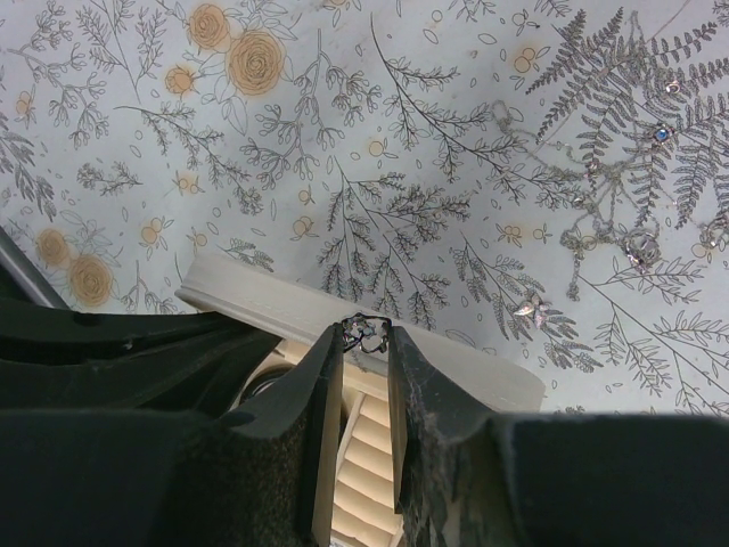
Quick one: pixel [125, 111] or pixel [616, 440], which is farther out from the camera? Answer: pixel [125, 111]
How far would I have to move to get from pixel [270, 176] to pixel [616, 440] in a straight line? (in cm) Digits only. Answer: 27.9
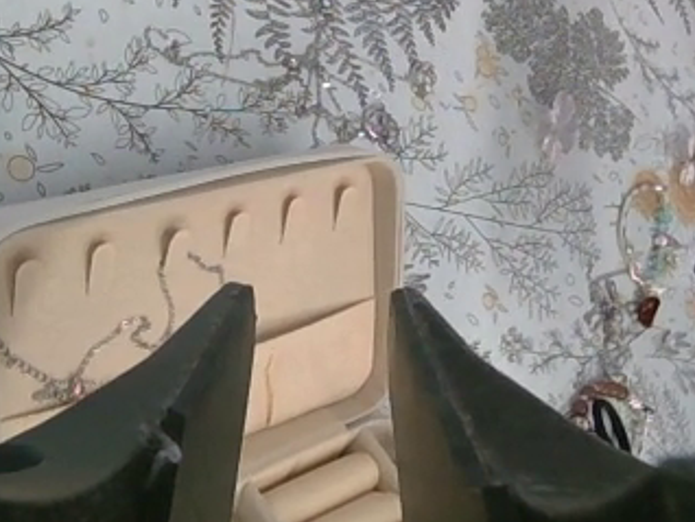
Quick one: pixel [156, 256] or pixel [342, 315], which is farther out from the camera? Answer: pixel [342, 315]
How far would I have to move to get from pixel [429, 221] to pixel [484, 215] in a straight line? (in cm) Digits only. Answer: 3.6
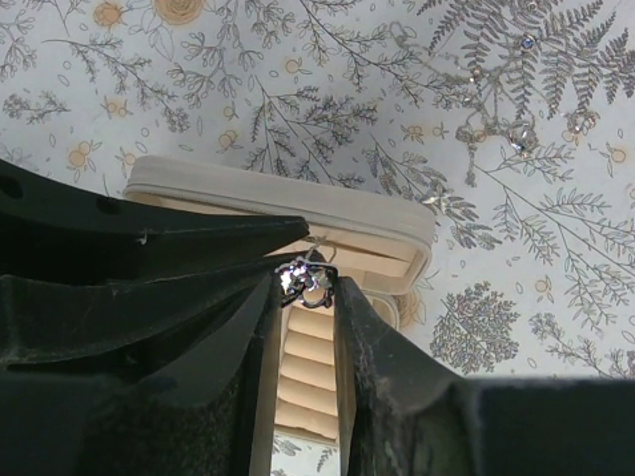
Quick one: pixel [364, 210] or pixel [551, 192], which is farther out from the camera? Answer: pixel [551, 192]
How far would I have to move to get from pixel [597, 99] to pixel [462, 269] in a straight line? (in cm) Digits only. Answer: 13.9
